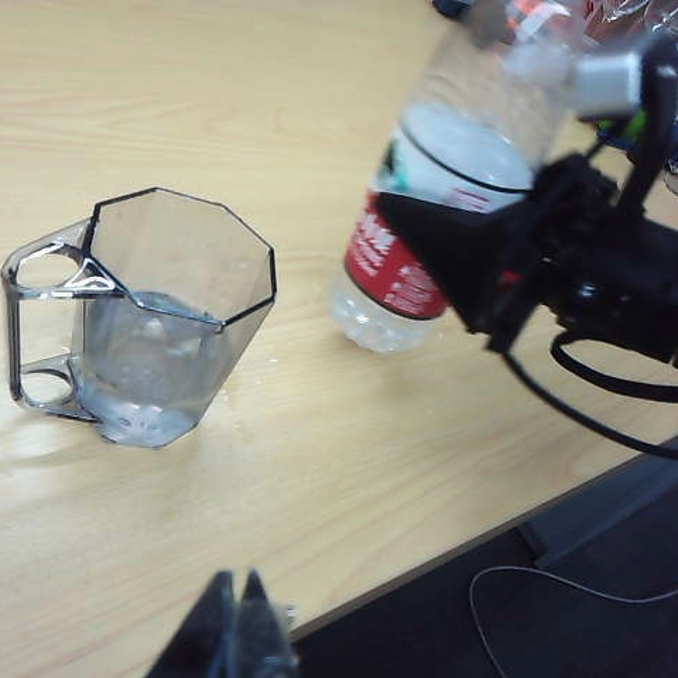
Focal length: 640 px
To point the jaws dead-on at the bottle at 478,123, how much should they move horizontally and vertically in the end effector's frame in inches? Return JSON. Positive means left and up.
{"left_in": -3.5, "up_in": 0.9}
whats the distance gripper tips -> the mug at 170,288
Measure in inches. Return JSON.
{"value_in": 9.3}
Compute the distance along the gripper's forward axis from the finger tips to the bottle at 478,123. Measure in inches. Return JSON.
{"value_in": 9.6}
